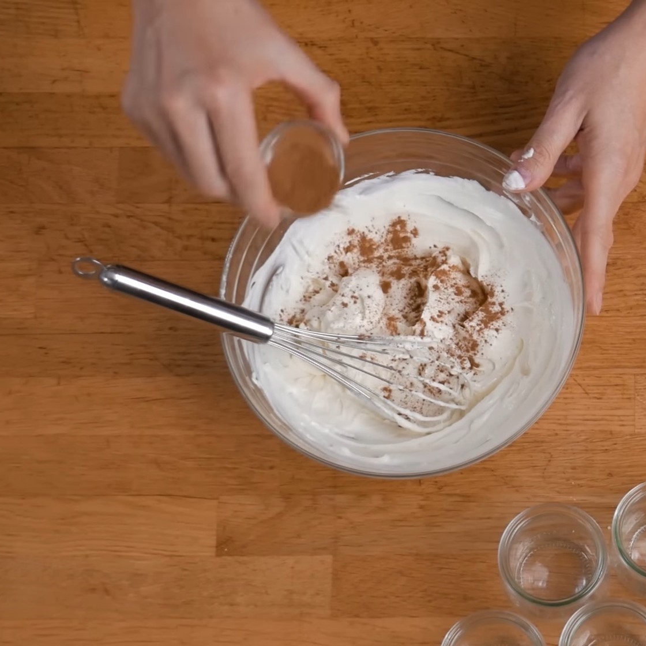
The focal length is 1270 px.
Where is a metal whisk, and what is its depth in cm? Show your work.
Location: (315, 348)
Opposite edges: (75, 260), (461, 403)
Apparent size = √((461 - 75)² + (403 - 260)²) = 412 px
True size ≈ 26.3 cm
Depth = focal length × true size / apparent size = 1270 × 26.3 / 412 = 81.1 cm
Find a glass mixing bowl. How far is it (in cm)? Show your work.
Location: (437, 162)
Opposite edges: (342, 469), (481, 145)
Apparent size = √((481 - 342)² + (469 - 145)²) = 353 px
True size ≈ 22.7 cm
Depth = focal length × true size / apparent size = 1270 × 22.7 / 353 = 81.7 cm
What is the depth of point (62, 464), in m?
0.844
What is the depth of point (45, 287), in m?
0.868
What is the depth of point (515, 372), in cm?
80.9
